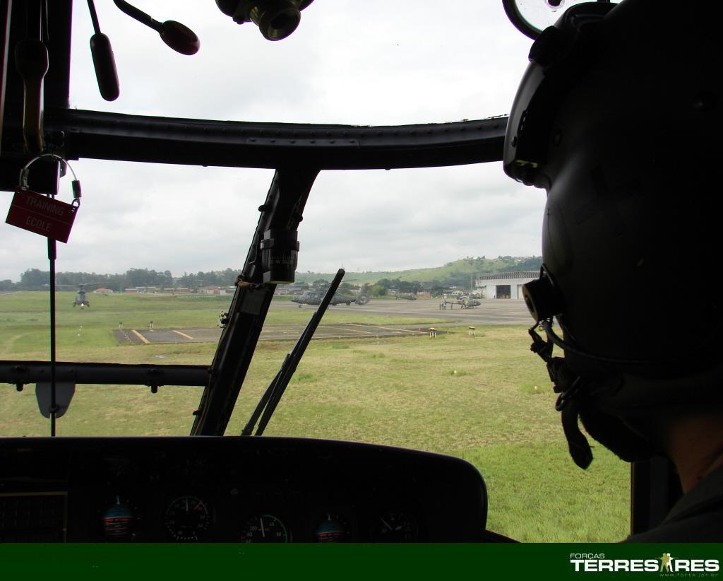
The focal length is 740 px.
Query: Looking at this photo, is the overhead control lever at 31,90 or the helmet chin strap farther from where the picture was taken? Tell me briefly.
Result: The overhead control lever.
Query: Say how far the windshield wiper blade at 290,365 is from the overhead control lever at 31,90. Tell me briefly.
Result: Straight line: 72.6cm.
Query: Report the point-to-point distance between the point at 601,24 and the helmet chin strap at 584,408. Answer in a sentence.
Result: They're about 40.7cm apart.
